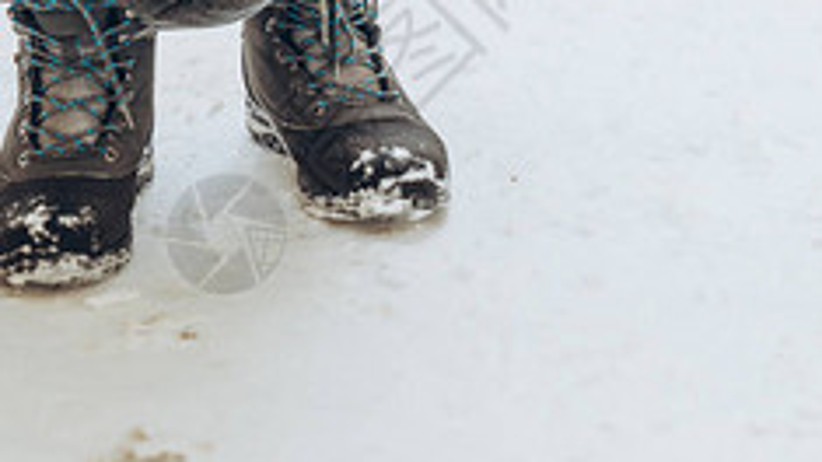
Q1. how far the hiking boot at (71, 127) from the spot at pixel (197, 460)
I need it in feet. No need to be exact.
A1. ~1 foot

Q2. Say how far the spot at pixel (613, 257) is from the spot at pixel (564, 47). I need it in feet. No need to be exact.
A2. ~1 foot

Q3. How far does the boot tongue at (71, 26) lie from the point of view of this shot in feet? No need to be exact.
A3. ~5 feet

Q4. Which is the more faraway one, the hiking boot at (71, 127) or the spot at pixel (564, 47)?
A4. the spot at pixel (564, 47)

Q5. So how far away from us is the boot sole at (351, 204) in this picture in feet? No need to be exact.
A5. ~6 feet

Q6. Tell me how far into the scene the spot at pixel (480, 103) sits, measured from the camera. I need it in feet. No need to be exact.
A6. ~6 feet

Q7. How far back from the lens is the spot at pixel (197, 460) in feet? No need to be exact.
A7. ~5 feet

